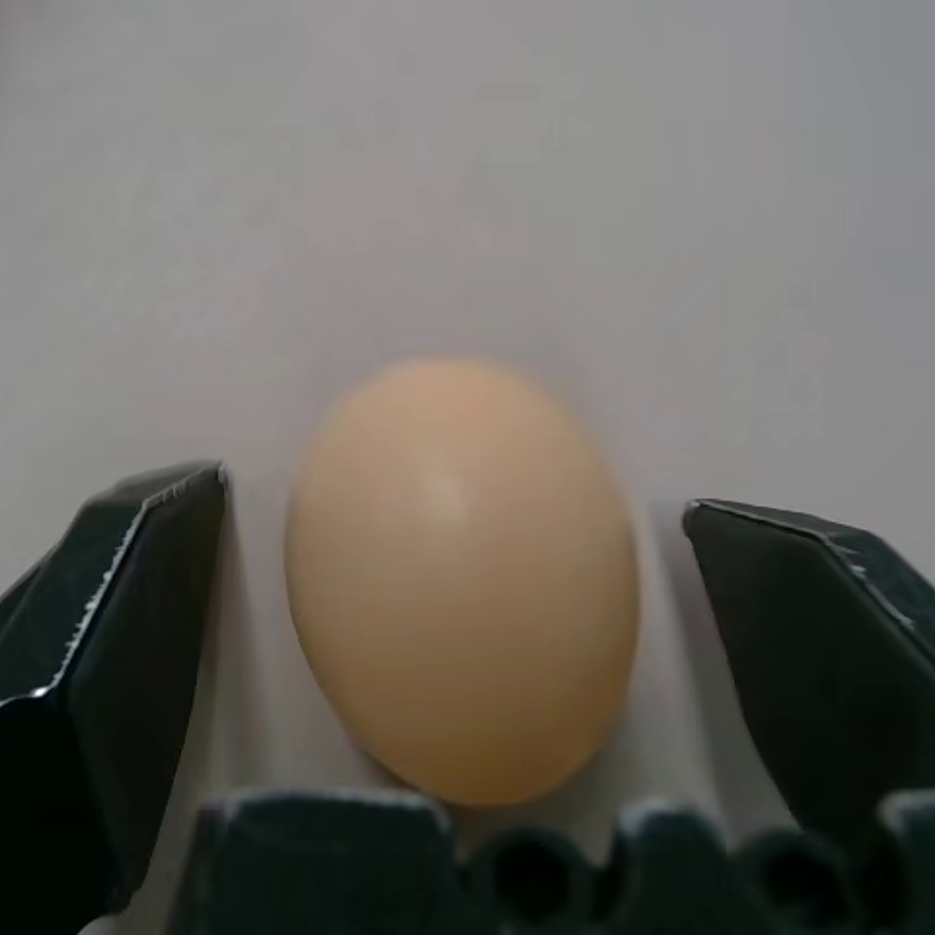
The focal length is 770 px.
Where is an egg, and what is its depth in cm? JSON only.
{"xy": [464, 593], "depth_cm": 7.5}
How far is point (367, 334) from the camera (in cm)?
11.6
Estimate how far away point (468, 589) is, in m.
0.075
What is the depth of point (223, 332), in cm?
11.1
